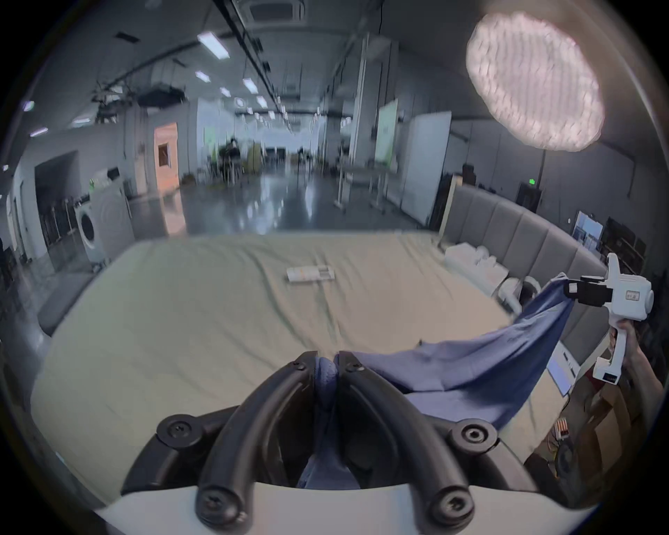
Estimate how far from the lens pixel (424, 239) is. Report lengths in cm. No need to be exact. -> 106 centimetres
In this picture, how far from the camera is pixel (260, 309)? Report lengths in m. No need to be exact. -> 0.50 metres
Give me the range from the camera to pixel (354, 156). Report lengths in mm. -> 5119 millimetres
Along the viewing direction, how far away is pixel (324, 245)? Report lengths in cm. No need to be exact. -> 86 centimetres
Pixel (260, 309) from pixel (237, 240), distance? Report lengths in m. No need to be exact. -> 0.48 metres
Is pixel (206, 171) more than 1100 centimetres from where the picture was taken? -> no
